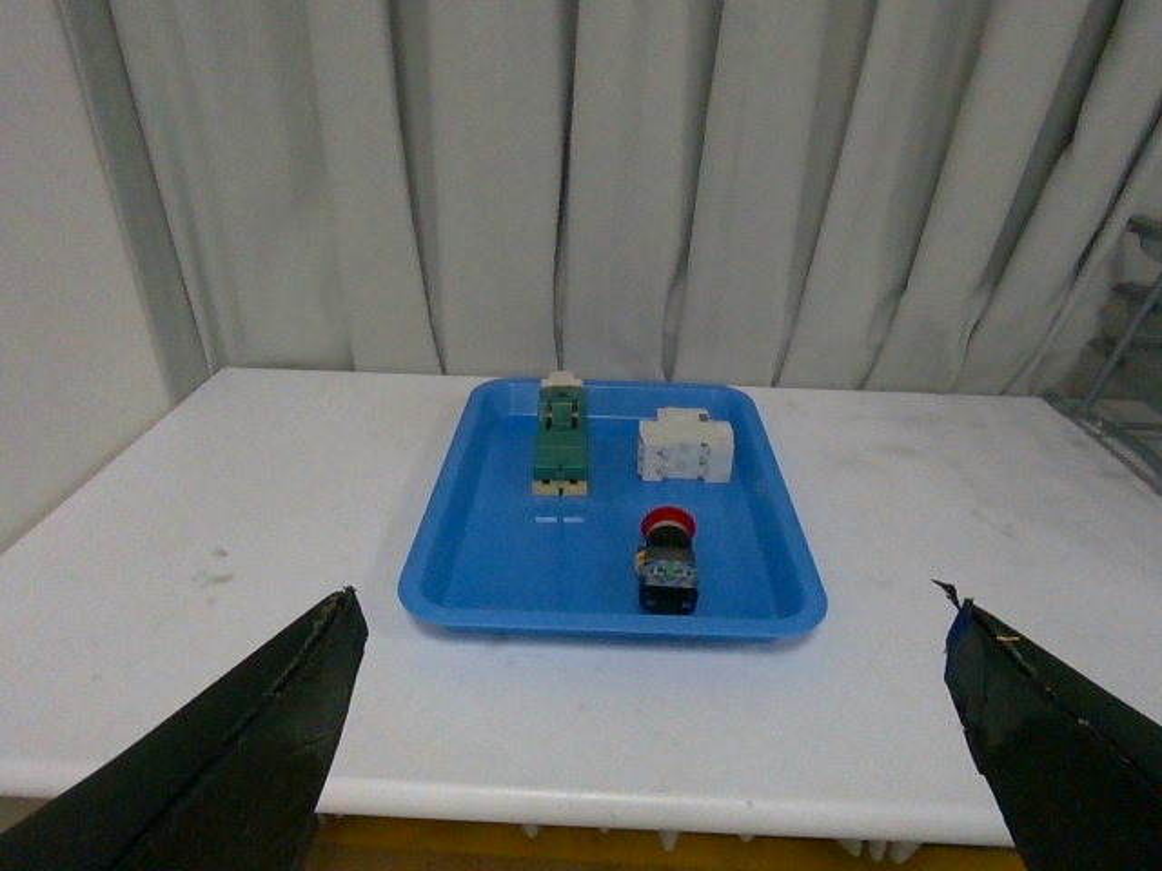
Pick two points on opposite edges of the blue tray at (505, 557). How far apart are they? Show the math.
True span ≈ 25.7 cm
Edges: (430, 502), (795, 516)
Span in the image = √((795 - 430)² + (516 - 502)²) = 365 px
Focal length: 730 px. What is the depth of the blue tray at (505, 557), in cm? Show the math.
Distance = focal length · true span / span in the image = 730 · 25.7 / 365 = 51.4 cm
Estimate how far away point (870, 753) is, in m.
0.38
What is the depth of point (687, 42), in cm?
55.4
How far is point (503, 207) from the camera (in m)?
0.64
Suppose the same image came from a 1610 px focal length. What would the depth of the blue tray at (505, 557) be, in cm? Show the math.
Distance = focal length · true span / span in the image = 1610 · 25.7 / 365 = 113.4 cm
